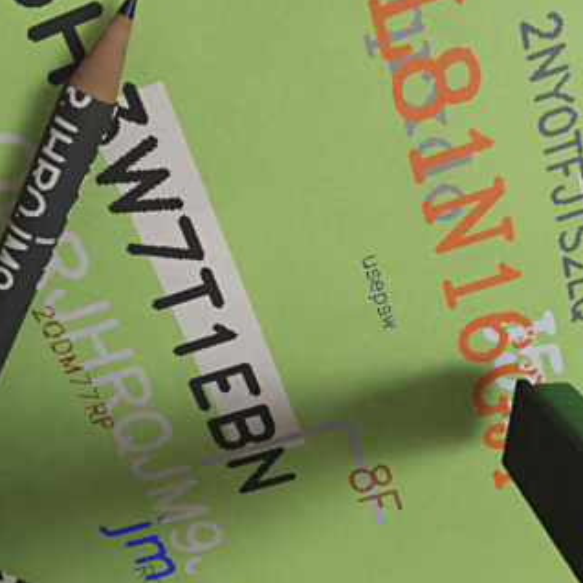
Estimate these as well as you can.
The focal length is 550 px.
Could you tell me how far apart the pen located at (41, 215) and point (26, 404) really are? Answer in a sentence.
In the real scene, the pen located at (41, 215) and point (26, 404) are separated by 4.2 cm, point to point.
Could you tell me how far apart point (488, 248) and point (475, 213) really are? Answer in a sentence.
In the real scene, point (488, 248) and point (475, 213) are separated by 0.7 cm, point to point.
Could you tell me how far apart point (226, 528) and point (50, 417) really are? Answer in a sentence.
In the real scene, point (226, 528) and point (50, 417) are separated by 4.3 cm, point to point.
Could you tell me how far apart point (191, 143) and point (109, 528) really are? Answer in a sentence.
In the real scene, point (191, 143) and point (109, 528) are separated by 8.1 cm, point to point.
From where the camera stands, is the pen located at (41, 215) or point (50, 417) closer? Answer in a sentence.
Between the pen located at (41, 215) and point (50, 417), the one more in the foreground is the pen located at (41, 215).
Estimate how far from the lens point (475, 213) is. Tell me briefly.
The photo places point (475, 213) at a depth of 9.1 cm.
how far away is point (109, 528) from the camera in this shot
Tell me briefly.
The range from the camera to point (109, 528) is 11.5 cm.
